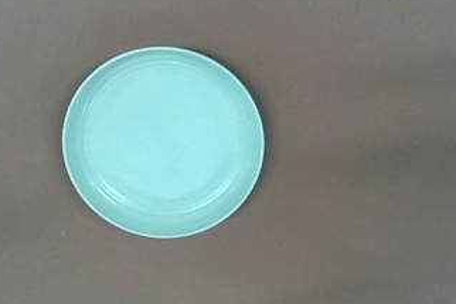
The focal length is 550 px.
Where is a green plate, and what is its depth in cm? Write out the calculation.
Position in the image: (164, 129)
Edge pixels: (63, 142), (264, 142)
Span in pixels = 264 - 63 = 201 px
Actual span: about 19.8 cm
Distance from the camera = focal length * actual span / span in pixels = 550 * 19.8 / 201 = 54.2 cm
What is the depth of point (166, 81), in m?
0.542
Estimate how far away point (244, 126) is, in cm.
54.9
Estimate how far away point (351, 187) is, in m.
0.579
